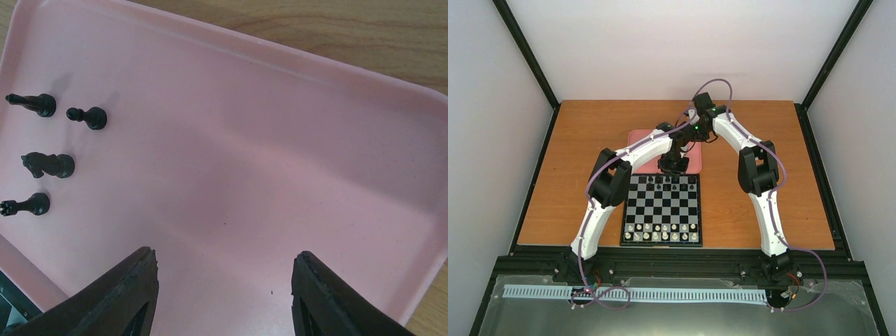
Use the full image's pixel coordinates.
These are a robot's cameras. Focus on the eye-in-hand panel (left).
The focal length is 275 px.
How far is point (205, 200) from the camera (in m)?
0.16
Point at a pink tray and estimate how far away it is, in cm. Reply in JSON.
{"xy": [280, 140], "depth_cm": 14.2}
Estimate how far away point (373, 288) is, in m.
0.13
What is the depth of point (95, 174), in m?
0.19
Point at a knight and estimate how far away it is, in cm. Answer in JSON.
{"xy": [49, 166], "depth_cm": 18.6}
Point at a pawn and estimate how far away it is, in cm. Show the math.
Position in the image: (87, 116)
Edges: (68, 118), (106, 118)
Span in the image = 106 - 68 = 38 px
Physical span ≈ 2.3 cm
Distance from the camera = focal length * physical span / span in the image = 275 * 2.3 / 38 = 16.6 cm
